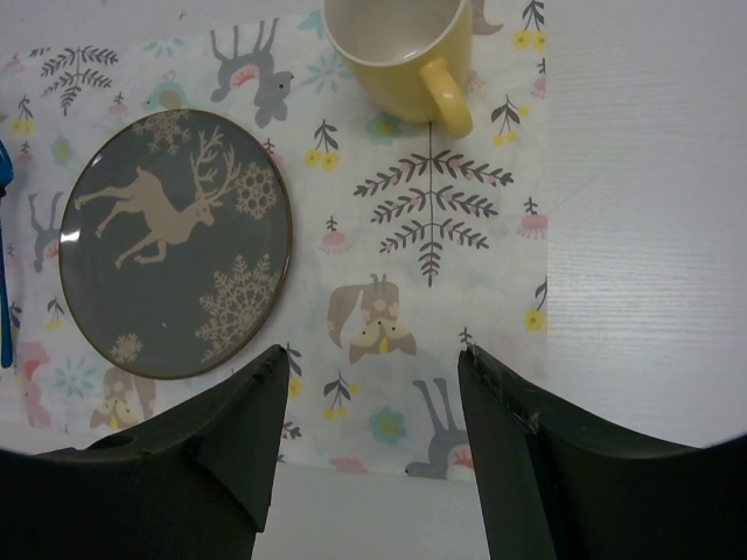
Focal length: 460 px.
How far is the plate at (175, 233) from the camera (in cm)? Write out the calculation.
True size: about 21.2 cm
Edge pixels: (175, 110), (175, 378)
Apparent size = 378 - 110 = 268 px
Distance = focal length * true size / apparent size = 460 * 21.2 / 268 = 36.4 cm
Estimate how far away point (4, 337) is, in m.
0.402
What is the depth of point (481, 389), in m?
0.120
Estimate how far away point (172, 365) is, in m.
0.354
